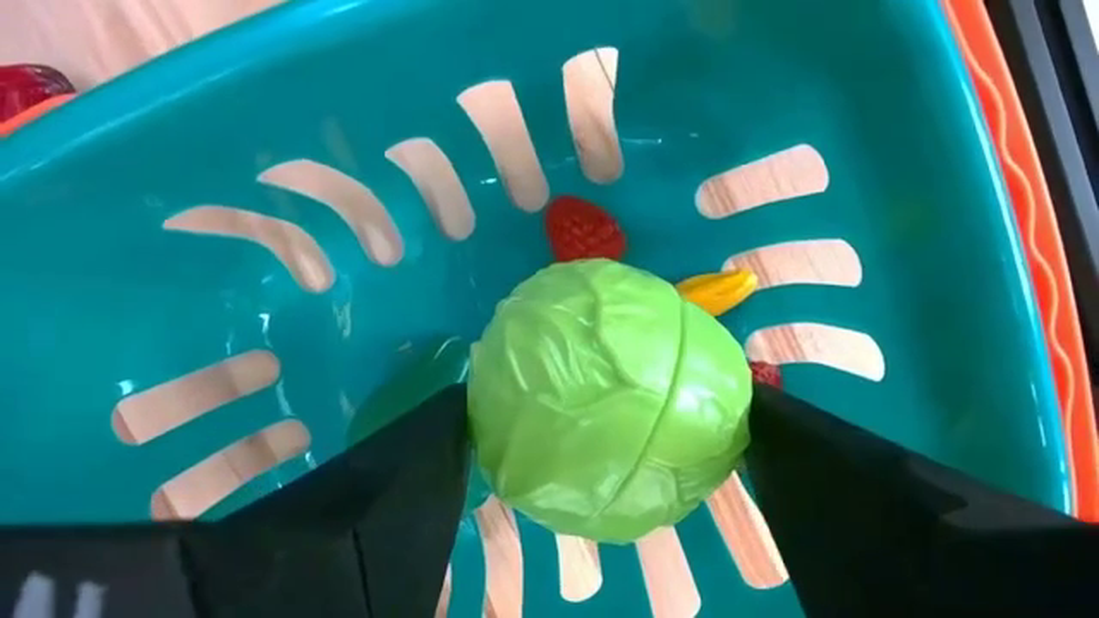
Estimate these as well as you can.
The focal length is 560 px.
Taking the teal basket @ (143, 299) as the reference point, is the green ball to the right or to the left in the picture? Format: JSON
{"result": "right"}
If the green ball stays put, does the teal basket @ (143, 299) need a nudge closer to the camera or farther from the camera to meet it? Format: JSON
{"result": "closer"}
Is the green ball less broad than 9 cm? Format: JSON
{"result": true}
